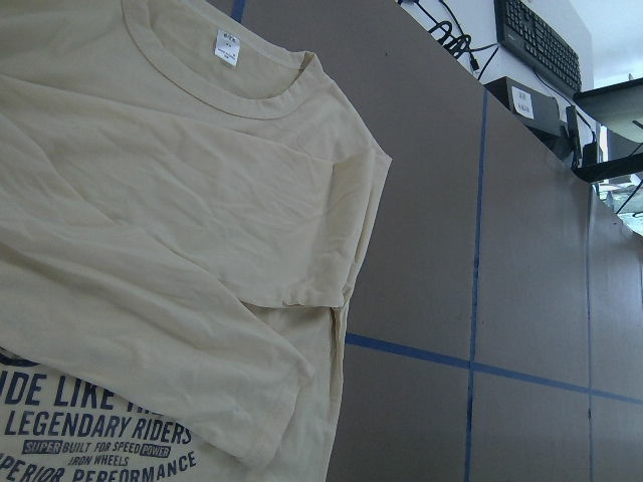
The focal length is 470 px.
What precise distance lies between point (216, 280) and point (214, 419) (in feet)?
0.316

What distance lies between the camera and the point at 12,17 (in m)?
0.275

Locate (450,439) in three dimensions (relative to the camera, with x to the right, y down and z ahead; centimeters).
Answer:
(14.4, 22.0, 52.4)

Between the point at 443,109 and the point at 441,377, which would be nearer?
the point at 441,377

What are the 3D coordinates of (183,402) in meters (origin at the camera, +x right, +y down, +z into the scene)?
(-0.092, 0.106, 0.311)

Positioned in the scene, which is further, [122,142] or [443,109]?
[443,109]

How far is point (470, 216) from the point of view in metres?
0.613

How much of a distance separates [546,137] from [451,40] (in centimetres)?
35.2

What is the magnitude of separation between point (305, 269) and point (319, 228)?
0.044 m

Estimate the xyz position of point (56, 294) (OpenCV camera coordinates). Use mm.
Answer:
(-153, 30, 270)

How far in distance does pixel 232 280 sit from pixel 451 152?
14.66 inches

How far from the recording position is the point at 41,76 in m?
0.283

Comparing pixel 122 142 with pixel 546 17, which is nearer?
pixel 122 142

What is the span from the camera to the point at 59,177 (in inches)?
10.97

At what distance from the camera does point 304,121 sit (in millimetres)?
431

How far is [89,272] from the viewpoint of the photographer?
27.9cm

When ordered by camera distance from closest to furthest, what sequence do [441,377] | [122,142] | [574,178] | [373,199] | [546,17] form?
[122,142], [373,199], [441,377], [574,178], [546,17]

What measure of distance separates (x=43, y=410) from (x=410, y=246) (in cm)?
37.2

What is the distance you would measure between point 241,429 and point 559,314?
624 mm

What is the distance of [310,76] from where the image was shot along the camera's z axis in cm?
44.1

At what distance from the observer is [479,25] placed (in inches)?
36.51

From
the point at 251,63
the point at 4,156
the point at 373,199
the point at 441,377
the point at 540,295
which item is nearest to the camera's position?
the point at 4,156

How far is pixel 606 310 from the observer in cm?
93.6
